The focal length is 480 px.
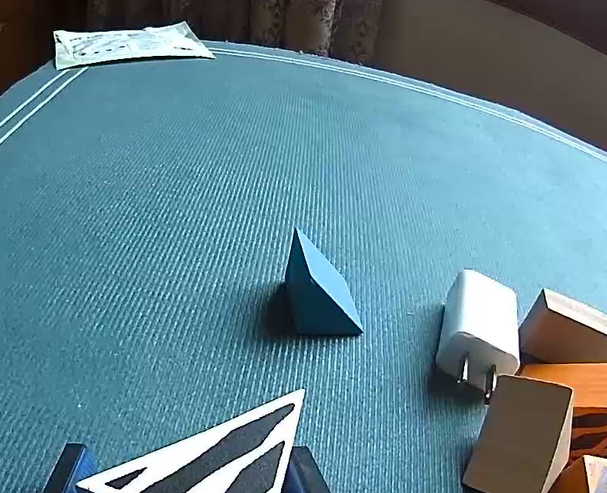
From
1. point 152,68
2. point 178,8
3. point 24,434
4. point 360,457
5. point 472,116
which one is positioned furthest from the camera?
point 178,8

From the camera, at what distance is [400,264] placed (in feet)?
0.729

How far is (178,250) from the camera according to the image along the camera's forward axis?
0.197 meters

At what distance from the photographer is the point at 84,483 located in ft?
0.263

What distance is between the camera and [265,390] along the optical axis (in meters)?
0.150

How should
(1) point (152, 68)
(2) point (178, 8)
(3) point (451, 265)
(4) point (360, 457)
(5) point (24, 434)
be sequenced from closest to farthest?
1. (5) point (24, 434)
2. (4) point (360, 457)
3. (3) point (451, 265)
4. (1) point (152, 68)
5. (2) point (178, 8)

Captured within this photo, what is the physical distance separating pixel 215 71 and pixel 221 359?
30.6 centimetres

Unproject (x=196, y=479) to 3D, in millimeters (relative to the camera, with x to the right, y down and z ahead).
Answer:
(-20, 47, 86)

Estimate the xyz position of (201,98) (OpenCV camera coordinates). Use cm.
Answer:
(-7.0, -11.0, 33.6)

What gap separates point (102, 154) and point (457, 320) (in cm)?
20.3

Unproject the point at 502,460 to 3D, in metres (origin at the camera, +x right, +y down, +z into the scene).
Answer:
(0.067, 0.063, 0.133)

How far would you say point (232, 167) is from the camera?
0.261 m

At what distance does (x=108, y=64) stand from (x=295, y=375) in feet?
1.128

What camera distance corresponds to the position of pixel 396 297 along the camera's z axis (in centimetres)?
20.2

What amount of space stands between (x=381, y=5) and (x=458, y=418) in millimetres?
847

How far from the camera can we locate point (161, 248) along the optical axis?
0.196 meters

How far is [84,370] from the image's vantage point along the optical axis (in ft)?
0.456

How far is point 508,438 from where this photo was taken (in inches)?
5.31

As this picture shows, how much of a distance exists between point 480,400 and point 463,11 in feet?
2.619

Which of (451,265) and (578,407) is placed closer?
(578,407)

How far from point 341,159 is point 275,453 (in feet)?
0.740

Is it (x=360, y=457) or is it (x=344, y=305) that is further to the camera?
(x=344, y=305)
